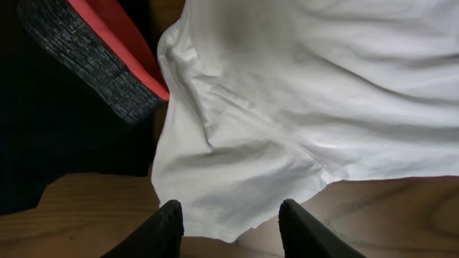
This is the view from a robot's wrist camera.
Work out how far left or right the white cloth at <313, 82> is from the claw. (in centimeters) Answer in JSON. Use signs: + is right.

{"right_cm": 7.8}

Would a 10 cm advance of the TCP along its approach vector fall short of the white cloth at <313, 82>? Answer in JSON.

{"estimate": true}

